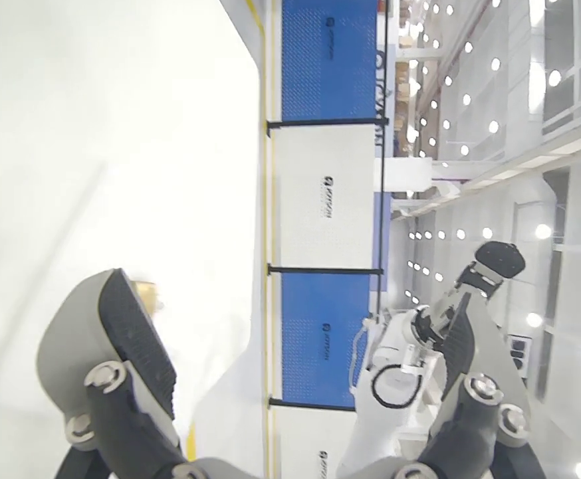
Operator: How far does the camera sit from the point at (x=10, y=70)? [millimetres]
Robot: roughly 203 mm
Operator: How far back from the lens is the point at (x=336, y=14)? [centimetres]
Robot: roughly 304.2 cm
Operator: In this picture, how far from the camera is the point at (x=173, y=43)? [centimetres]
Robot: roughly 38.3 cm
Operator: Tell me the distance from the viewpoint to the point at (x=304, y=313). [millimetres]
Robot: roughly 3335 mm
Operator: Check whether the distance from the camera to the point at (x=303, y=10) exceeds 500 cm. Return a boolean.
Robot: false
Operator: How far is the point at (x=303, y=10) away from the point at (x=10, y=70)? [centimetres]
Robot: roughly 353.1 cm
